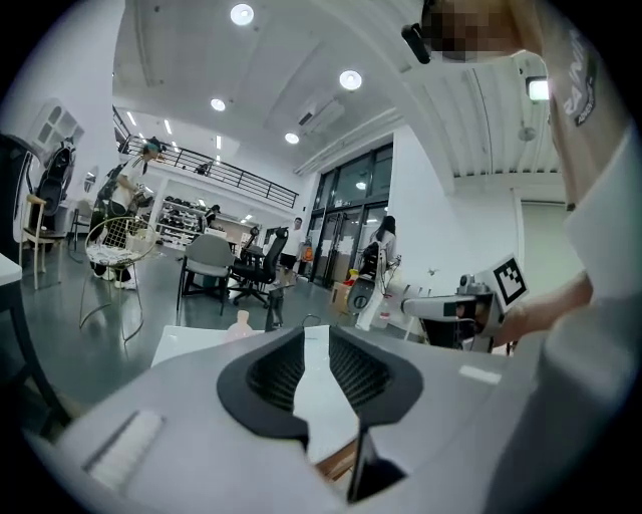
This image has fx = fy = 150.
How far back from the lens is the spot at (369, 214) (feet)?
13.4 feet
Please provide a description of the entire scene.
A black two-jawed gripper extends over a pale surface in the foreground, while a person's arm and a device bearing a black-and-white square marker appear on the right. Behind them is a spacious white room with a grey floor, several chairs, a few people and tall dark-framed glass doors. An upper level with a dark railing is visible on the left beneath a high ceiling with round lights.
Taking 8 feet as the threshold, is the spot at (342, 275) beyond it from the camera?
yes
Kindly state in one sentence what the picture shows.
The picture shows a wide-angle view past a black gripper into a large, bright indoor workspace with people and chairs.
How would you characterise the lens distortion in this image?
The image shows strong wide-angle distortion, with darkened, rounded corners.
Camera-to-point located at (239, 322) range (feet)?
1.2 feet
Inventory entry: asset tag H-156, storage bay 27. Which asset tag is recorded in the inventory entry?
The recorded asset tag is H-156.
